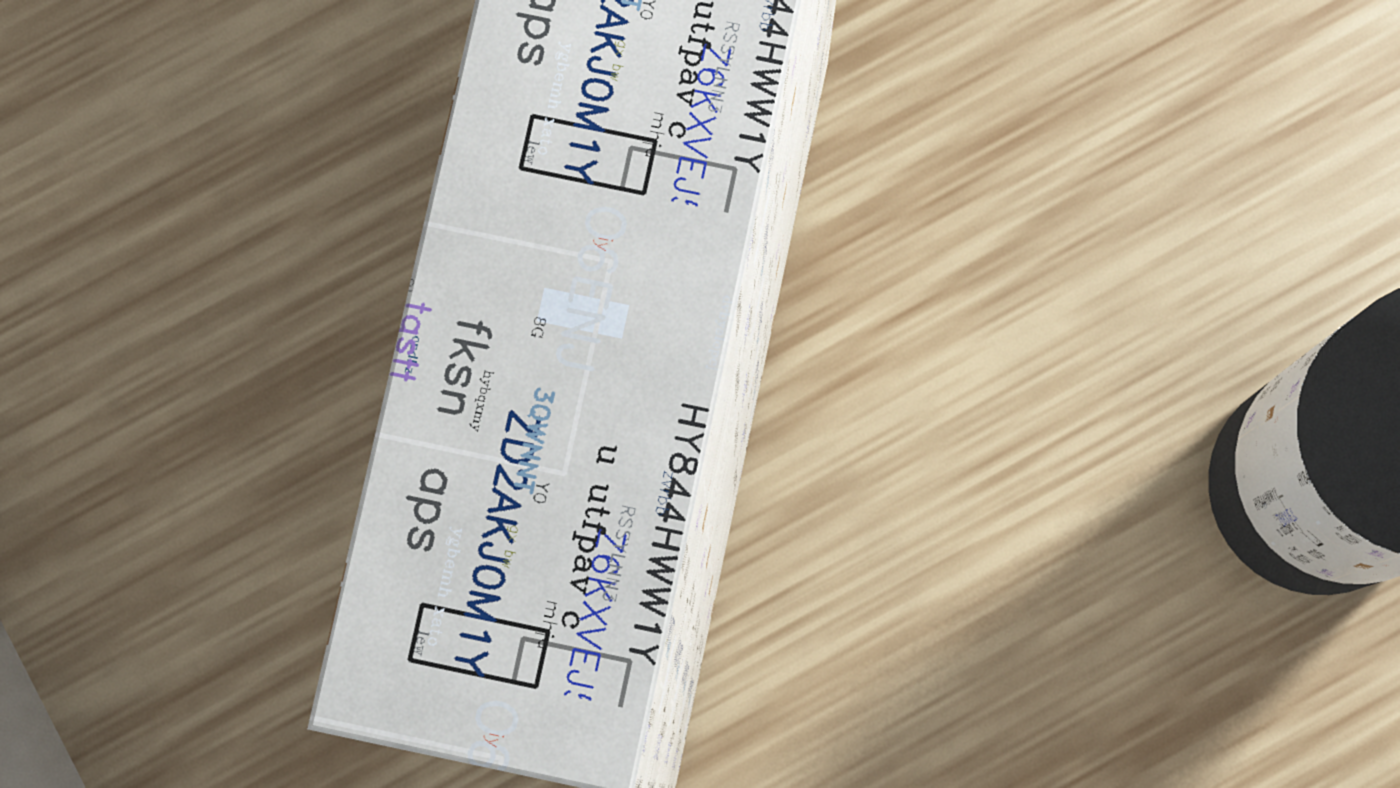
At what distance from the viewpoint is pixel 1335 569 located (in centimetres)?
66.2

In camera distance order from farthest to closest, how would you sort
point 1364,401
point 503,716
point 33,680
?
1. point 33,680
2. point 1364,401
3. point 503,716

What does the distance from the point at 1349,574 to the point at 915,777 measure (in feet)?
0.424

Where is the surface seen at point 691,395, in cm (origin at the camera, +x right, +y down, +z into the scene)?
(-0.1, 0.0, 41.9)

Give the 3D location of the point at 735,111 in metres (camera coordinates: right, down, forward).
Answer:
(0.006, -0.045, 0.426)

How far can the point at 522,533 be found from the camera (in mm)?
416

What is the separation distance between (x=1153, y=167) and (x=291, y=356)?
0.793 feet

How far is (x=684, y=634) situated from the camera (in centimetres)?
50.8

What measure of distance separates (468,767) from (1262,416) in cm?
22.8

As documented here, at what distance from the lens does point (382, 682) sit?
0.413 metres

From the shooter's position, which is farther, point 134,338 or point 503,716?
point 134,338

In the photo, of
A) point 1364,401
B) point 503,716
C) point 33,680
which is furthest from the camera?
point 33,680

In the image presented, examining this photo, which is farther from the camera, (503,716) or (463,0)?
(463,0)

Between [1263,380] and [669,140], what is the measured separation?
34.6cm

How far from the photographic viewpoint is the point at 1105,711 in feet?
2.359

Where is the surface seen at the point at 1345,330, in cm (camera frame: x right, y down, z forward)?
(14.2, -1.4, 59.3)

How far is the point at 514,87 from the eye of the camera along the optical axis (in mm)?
427

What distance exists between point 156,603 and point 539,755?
337mm

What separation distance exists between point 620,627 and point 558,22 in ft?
0.317

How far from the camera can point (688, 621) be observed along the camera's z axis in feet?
1.694

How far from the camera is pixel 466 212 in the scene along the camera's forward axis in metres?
0.424

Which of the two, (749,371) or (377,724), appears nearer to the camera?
(377,724)

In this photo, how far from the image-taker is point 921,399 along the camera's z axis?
0.732 meters
